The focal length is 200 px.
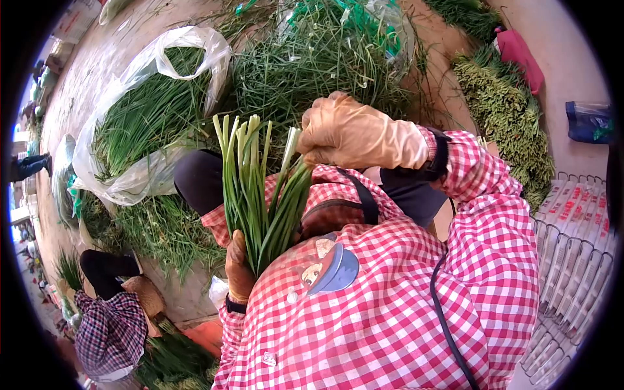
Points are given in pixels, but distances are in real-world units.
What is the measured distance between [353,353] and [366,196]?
0.970 meters

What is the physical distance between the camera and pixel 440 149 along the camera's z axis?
189 millimetres

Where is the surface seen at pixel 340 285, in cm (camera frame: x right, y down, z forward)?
(2.3, 9.6, 18.3)

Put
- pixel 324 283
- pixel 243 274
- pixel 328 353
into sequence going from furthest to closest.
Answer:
pixel 243 274 → pixel 324 283 → pixel 328 353

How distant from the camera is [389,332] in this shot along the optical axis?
125 mm

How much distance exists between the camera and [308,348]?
0.130 m

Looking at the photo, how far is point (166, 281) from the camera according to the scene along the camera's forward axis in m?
0.786

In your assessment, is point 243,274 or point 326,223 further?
point 326,223

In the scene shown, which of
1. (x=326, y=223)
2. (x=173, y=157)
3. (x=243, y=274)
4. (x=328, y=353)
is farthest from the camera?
(x=173, y=157)

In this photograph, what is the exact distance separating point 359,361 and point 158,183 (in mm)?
1253

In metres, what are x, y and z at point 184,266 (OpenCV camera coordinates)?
(-0.647, 0.382, 0.769)

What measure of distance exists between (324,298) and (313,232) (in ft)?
0.502

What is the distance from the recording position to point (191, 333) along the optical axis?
80.3 cm

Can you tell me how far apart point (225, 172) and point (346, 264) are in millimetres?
180

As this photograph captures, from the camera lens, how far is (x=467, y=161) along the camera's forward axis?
0.594 feet

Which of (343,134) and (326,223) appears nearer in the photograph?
(343,134)

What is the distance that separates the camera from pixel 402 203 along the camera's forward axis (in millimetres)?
427

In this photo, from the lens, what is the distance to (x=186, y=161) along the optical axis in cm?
29.5

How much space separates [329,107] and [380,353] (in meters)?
1.203

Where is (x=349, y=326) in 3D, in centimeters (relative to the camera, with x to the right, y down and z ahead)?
(2.6, 10.9, 12.9)

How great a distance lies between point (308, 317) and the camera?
0.158 m

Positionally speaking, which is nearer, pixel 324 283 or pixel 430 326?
pixel 430 326

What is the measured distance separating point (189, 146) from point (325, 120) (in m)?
0.452
